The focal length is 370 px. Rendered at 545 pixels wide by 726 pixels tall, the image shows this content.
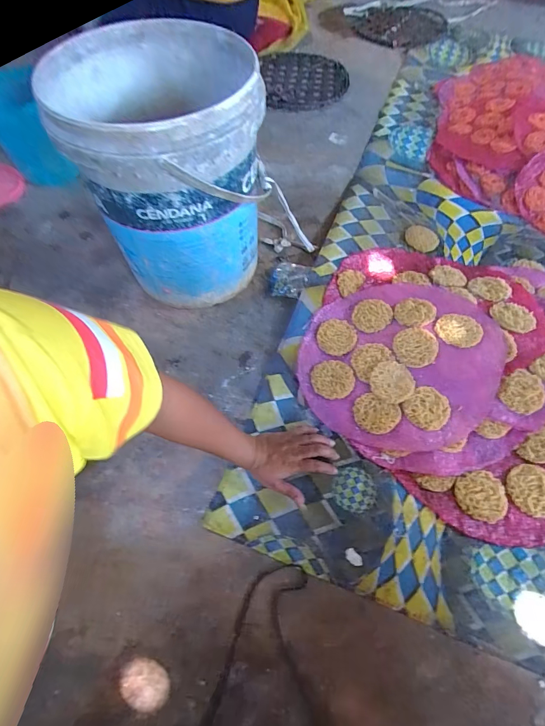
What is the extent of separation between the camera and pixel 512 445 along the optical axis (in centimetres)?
59.8

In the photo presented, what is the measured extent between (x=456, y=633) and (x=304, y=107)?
1.248 meters

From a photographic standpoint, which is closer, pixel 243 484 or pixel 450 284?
pixel 243 484

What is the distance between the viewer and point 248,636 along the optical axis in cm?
48.4

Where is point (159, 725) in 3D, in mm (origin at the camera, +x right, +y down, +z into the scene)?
(-136, 437, 442)

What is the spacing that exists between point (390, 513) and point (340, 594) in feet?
0.443

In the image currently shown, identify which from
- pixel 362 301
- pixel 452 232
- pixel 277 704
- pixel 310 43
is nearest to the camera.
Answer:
pixel 277 704

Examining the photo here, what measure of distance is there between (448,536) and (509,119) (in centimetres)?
108.3

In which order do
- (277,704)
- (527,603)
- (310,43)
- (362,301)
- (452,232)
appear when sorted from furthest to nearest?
(310,43)
(452,232)
(362,301)
(527,603)
(277,704)

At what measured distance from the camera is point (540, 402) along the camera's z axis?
1.999ft

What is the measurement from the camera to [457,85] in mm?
1138

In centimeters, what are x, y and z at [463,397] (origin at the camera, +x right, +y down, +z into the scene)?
(32.5, 5.8, 62.3)

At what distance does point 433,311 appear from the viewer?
0.698 metres

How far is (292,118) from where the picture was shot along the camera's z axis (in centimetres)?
108.3

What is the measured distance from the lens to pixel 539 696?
451 millimetres

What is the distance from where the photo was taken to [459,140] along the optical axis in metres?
1.000

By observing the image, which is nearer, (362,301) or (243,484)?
(243,484)

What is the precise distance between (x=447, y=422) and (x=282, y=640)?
1.336 feet

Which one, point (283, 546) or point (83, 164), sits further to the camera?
point (283, 546)

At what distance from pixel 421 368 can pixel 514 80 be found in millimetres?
1080

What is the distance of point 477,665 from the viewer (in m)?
0.468

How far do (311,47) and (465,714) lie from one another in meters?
1.898

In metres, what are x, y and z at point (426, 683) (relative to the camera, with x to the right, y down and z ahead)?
(0.193, 0.404, 0.462)
